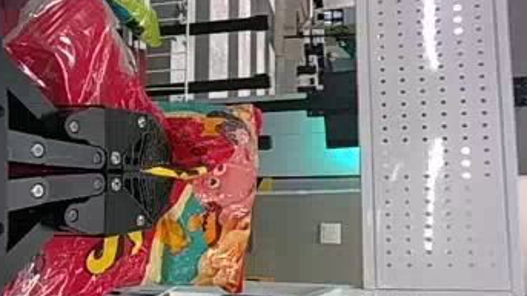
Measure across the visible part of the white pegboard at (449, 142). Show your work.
Actual size ≈ 18.0 cm
Edges: (371, 145), (515, 140)
Size in pixels = √((515 - 371)² + (145 - 140)²) = 144 px
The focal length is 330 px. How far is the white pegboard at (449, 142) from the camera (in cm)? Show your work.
Depth = focal length × actual size / size in pixels = 330 × 18.0 / 144 = 41.2 cm
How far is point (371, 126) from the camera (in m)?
0.44
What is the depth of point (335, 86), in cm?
140.2
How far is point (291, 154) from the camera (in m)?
2.10
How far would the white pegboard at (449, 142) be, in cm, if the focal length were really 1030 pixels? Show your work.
Depth = focal length × actual size / size in pixels = 1030 × 18.0 / 144 = 128.8 cm
